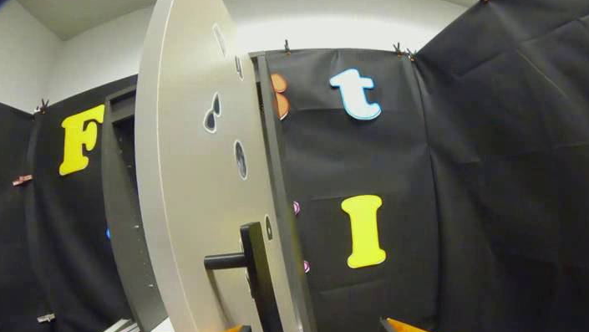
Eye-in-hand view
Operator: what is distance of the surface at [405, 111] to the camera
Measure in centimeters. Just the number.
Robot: 115.1
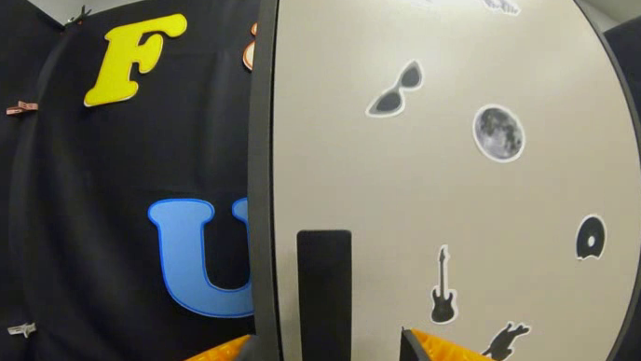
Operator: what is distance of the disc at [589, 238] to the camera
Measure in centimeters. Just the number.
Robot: 18.1
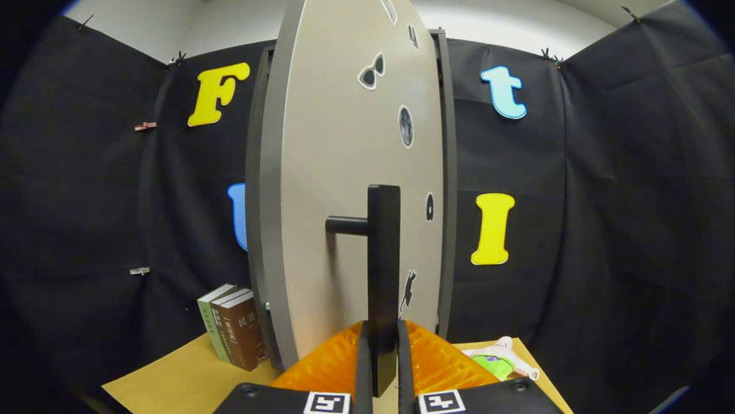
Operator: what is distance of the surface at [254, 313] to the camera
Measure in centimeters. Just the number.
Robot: 67.2
